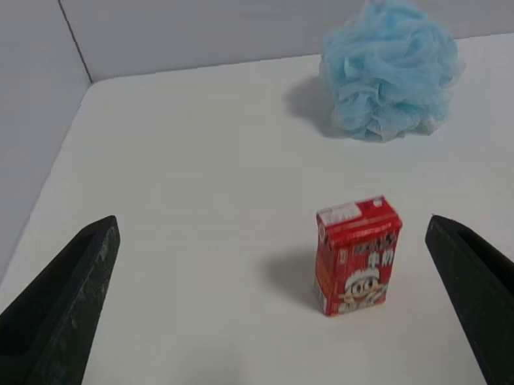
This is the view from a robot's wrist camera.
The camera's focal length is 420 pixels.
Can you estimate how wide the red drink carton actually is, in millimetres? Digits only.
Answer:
50
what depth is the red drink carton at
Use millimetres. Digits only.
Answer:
262
